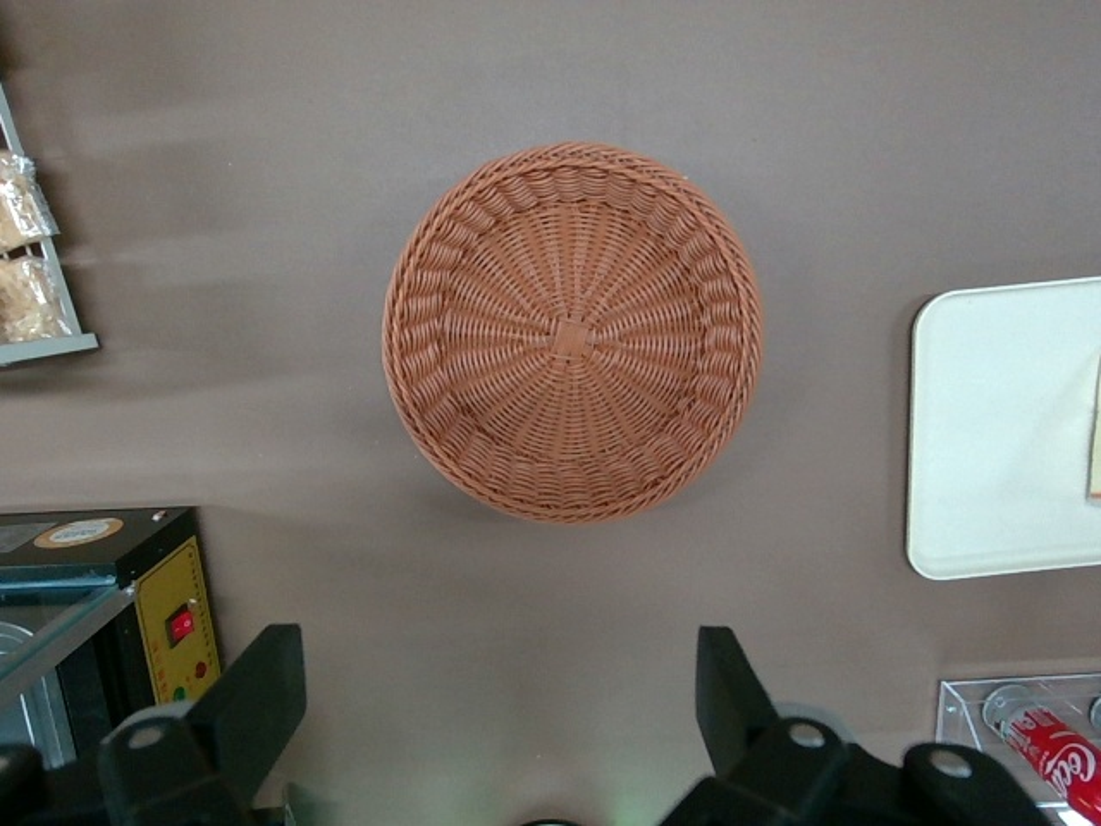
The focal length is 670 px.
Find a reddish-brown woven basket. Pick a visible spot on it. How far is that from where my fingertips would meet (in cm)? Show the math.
Where the fingertips would meet: at (505, 635), depth ≈ 16.3 cm
Reddish-brown woven basket: at (572, 327), depth ≈ 55.3 cm
Ahead = object depth - fingertip depth = 55.3 - 16.3 = 39.0 cm
Right of the fingertips ≈ 2.6 cm
Down from the fingertips ≈ -13.0 cm
Total distance = sqrt(ahead^2 + right^2 + down^2) = sqrt(39.0^2 + 2.6^2 + (-13.0)^2) = 41.2 cm
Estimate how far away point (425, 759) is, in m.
0.66
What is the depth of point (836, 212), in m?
0.55
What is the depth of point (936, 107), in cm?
52.9
